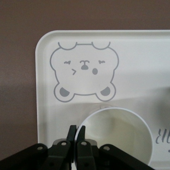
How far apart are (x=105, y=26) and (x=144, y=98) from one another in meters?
0.126

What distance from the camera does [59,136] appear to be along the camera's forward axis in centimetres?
20.9

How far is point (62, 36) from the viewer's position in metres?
0.205

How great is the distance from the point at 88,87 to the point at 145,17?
5.42 inches

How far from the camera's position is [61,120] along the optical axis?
209 mm

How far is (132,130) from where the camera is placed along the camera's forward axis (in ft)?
0.580

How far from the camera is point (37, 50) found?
0.196m

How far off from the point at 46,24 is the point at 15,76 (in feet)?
0.301

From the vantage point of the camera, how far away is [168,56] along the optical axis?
20.8 cm

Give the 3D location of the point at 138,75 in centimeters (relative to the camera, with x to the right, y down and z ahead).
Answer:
(8.1, -1.5, 20.9)

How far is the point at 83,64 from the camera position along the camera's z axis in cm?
20.8

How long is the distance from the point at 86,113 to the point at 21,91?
105mm

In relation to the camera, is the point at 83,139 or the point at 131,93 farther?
the point at 131,93

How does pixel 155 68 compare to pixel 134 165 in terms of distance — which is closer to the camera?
pixel 134 165

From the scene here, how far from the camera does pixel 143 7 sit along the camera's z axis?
0.685ft

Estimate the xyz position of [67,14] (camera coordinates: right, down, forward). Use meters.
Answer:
(-0.027, -0.106, 0.208)

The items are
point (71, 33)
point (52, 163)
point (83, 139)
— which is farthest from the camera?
point (71, 33)

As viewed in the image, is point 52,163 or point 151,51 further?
point 151,51

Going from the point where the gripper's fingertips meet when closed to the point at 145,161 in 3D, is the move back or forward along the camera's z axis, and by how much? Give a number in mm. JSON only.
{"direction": "back", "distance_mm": 21}

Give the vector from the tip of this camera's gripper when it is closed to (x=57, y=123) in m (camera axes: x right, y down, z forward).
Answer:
(-0.033, -0.006, 0.045)

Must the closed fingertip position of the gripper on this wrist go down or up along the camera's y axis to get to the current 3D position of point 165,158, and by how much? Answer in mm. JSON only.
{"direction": "down", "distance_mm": 52}

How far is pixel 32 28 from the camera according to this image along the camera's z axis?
208 mm

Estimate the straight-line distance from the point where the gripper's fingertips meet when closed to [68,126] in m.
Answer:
0.048

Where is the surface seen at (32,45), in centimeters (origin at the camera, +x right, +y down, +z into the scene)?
(-7.9, -6.1, 20.9)

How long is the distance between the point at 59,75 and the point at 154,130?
169 millimetres

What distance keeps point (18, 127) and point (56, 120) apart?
61 millimetres

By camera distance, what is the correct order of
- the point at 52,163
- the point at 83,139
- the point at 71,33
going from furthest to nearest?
the point at 71,33 > the point at 83,139 > the point at 52,163
